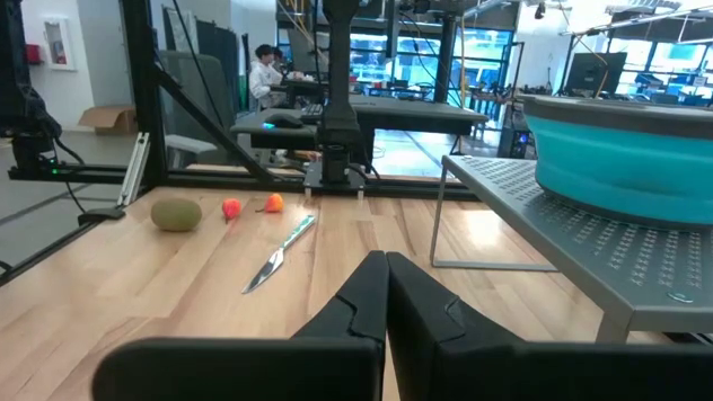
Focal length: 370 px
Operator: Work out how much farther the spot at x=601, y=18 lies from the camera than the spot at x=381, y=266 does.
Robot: 4.418 m.
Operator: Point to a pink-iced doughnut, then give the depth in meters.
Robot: Not found.
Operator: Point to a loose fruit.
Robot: x=176, y=212
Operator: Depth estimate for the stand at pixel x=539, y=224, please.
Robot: 0.257 m.
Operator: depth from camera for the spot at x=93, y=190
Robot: 0.715 m.
